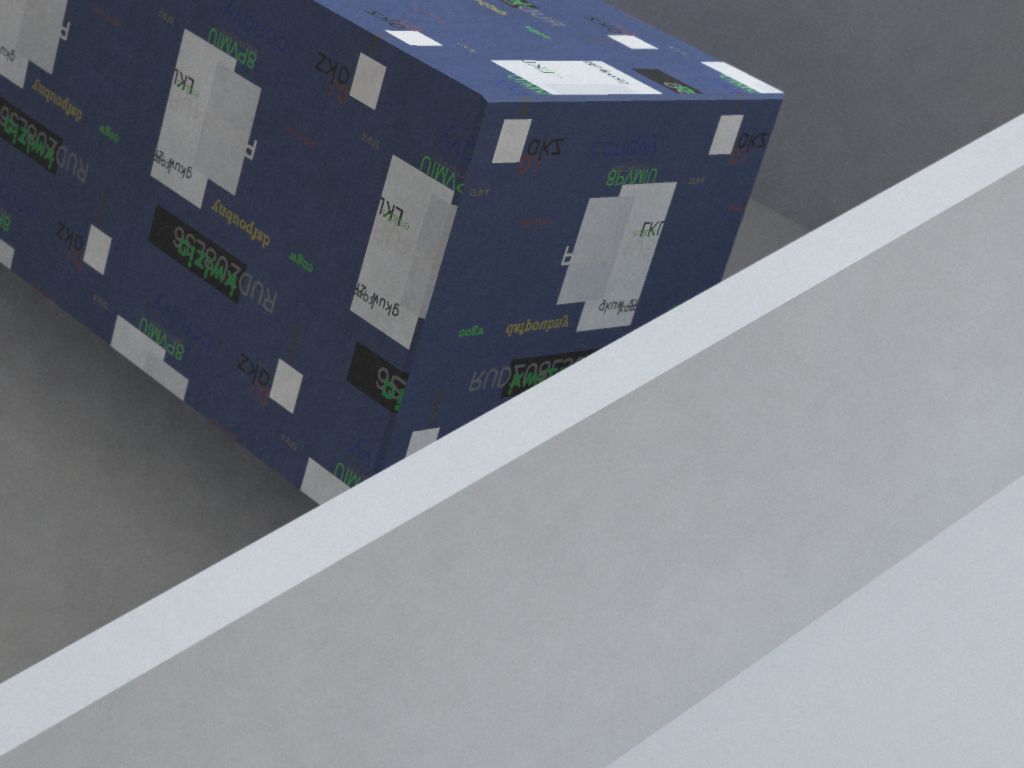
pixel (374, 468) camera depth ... 36 cm.
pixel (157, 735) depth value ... 28 cm.
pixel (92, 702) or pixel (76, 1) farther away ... Pixel (76, 1).
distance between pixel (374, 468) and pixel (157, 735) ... 9 cm.
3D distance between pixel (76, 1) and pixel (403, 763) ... 15 cm.
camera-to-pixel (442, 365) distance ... 36 cm.
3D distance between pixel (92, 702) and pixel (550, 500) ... 8 cm.
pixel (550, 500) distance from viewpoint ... 32 cm.
